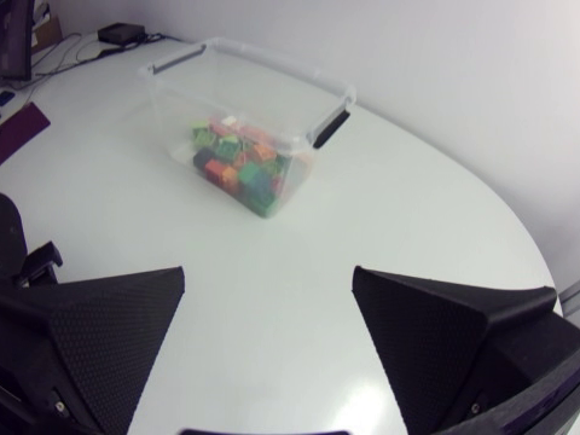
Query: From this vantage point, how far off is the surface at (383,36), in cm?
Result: about 52 cm
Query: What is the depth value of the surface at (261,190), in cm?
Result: about 37 cm
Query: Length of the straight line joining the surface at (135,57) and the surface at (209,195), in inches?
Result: about 27 in
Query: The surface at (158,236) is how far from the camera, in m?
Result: about 0.37 m
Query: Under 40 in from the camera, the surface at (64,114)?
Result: yep
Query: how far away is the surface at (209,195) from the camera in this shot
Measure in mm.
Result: about 426 mm
